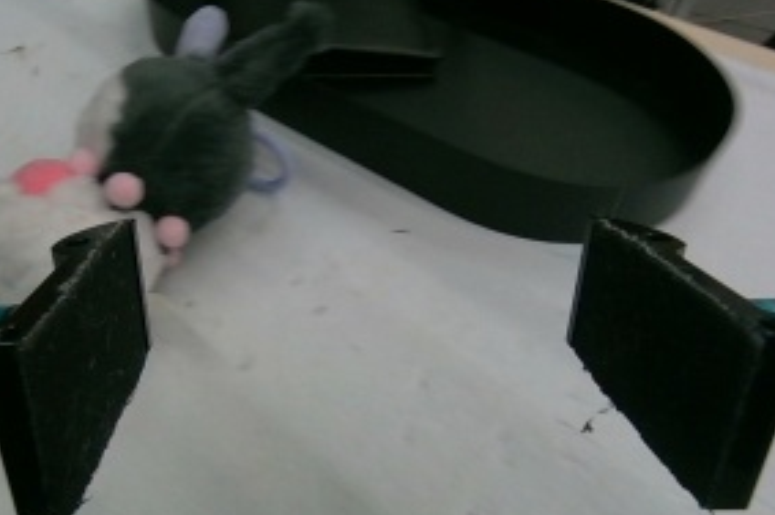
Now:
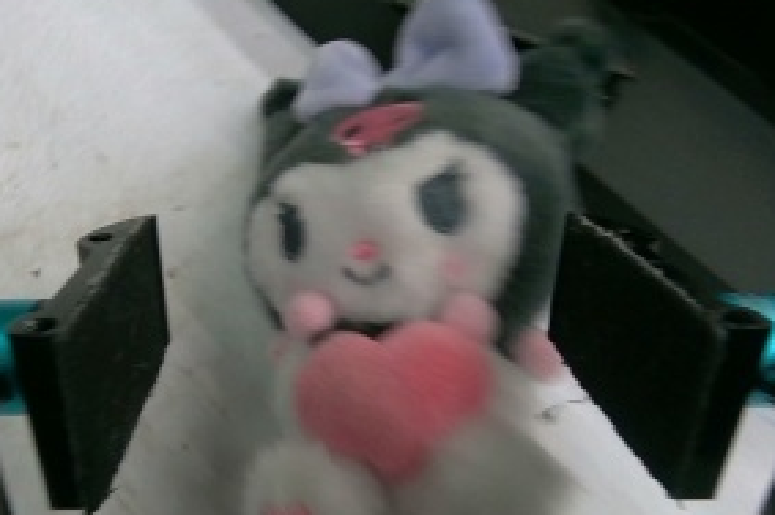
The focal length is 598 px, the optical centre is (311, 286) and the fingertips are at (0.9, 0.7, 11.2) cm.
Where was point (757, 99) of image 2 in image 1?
[557, 56]
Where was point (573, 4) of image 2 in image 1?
[396, 19]
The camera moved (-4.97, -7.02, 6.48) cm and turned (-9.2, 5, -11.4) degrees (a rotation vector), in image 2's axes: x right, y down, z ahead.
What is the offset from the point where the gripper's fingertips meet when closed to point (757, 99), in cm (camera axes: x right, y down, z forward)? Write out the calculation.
Match in image 1: (557, 56)
Lens distortion: small
Without the rotation = (557, 56) rotated by (9.2, -5, 11.4) degrees = (564, 1)
Shift in x = 564 - 757 = -193 px
Pixels from centre = 564 - 311 = 253 px
Depth = (focal length * move right - pixels from centre * move ahead) / shift = (598 * (-4.97) - 253 * 6.48) / (-193) = (-2972.06 - 1639.44) / (-193) = -4611.5 / (-193) = 23.9 cm
Right of the camera: about 18.0 cm
Down from the camera: about -7.6 cm
Offset = (right, down, depth) - fingertips = (18.0, -7.6, 23.9) - (0.9, 0.7, 11.2) = (17.1, -8.3, 12.7) cm
Between the fingers? no
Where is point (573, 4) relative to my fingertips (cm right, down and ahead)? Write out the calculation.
Match in image 1: (396, 19)
Lens distortion: small
Without the rotation = (396, 19) rotated by (9.2, -5, 11.4) degrees = (413, -82)
Shift in x = 413 - 573 = -160 px
Pixels from centre = 413 - 311 = 102 px
Depth = (focal length * move right - pixels from centre * move ahead) / shift = (598 * (-4.97) - 102 * 6.48) / (-160) = (-2972.06 - 660.96) / (-160) = -3633.02 / (-160) = 22.7 cm
Right of the camera: about 10.1 cm
Down from the camera: about -10.9 cm
Offset = (right, down, depth) - fingertips = (10.1, -10.9, 22.7) - (0.9, 0.7, 11.2) = (9.2, -11.6, 11.5) cm
Between the fingers? no
